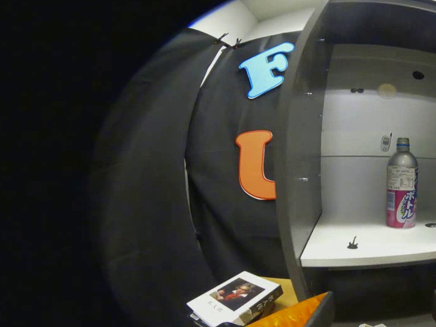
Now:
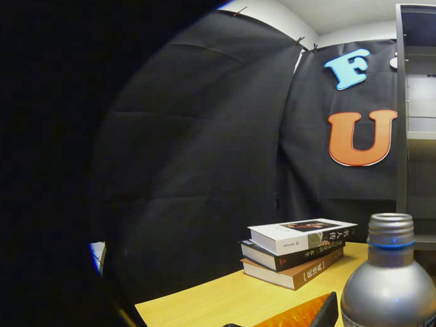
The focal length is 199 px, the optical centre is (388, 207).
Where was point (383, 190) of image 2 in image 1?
hidden
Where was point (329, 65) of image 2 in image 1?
[244, 65]
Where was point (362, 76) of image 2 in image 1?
[279, 79]
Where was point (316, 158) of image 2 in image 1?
[227, 189]
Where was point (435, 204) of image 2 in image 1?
hidden
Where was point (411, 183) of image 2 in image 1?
hidden
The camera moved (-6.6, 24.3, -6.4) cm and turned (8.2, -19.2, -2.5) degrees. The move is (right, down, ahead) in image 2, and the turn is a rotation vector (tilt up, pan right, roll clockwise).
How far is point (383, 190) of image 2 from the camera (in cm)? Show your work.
Same point in image 1: hidden, so can't triangulate
Depth by eye: about 75.8 cm
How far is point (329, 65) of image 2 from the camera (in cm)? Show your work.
Same point in image 1: (244, 65)
Lens distortion: too large to triangulate
Depth by eye: about 79.5 cm
